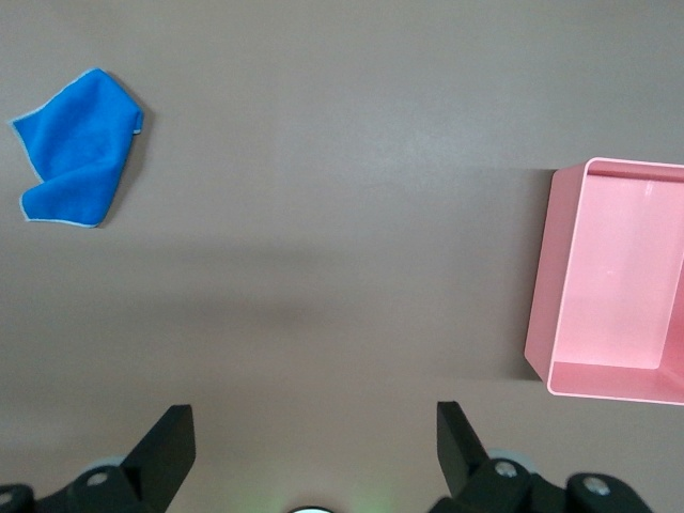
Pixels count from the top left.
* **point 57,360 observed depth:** 67.9 centimetres.
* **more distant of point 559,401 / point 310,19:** Point 559,401.
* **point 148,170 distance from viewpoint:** 62.5 centimetres.
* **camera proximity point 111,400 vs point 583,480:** Point 583,480.
